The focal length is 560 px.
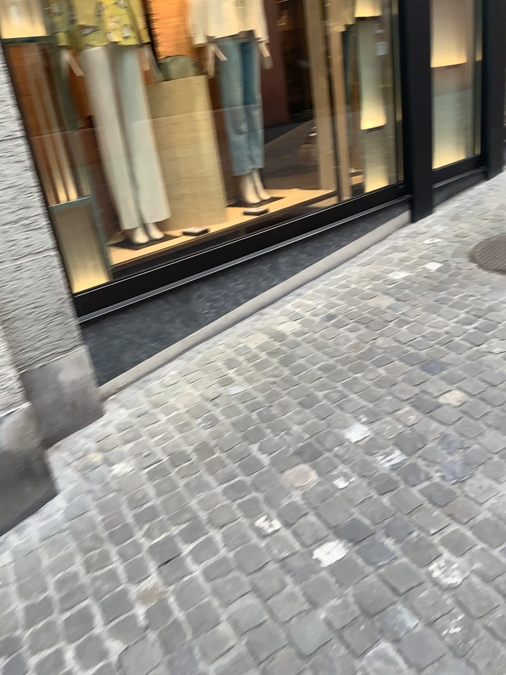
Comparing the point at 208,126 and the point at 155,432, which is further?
the point at 208,126

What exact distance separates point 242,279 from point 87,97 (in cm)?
126

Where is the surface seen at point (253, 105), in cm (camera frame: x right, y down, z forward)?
(1, -156, 388)

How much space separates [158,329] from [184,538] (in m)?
1.24

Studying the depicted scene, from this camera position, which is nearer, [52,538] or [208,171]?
[52,538]

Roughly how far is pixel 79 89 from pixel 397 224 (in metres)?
2.34

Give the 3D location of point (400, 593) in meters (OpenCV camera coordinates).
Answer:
(0.41, 0.72, 1.53)

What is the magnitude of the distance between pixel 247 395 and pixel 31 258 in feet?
3.55

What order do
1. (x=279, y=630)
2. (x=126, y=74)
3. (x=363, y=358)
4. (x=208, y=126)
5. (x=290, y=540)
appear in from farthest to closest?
(x=208, y=126) > (x=126, y=74) > (x=363, y=358) > (x=290, y=540) > (x=279, y=630)

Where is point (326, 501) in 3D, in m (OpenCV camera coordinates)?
(0.25, 0.57, 1.88)

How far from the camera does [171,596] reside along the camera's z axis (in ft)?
5.46

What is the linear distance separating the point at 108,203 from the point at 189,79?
907 millimetres

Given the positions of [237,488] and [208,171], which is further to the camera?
[208,171]

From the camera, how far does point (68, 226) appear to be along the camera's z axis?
2.36m

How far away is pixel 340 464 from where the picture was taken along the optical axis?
2.03 meters

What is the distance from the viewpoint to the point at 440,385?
2.32 m

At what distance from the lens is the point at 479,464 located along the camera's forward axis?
1.90 meters

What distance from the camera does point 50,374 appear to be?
2402 mm

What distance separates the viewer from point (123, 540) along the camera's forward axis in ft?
6.21

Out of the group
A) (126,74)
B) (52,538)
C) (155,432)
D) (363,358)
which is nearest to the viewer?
(52,538)

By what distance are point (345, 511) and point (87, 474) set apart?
105cm

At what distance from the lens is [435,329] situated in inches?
107

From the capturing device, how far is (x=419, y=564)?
1599 mm
